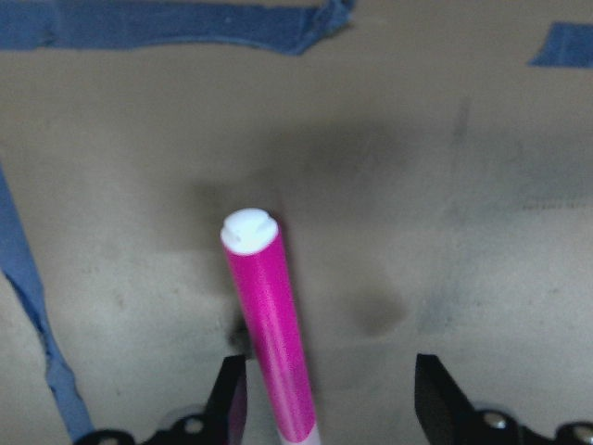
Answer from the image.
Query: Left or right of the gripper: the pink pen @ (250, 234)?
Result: left
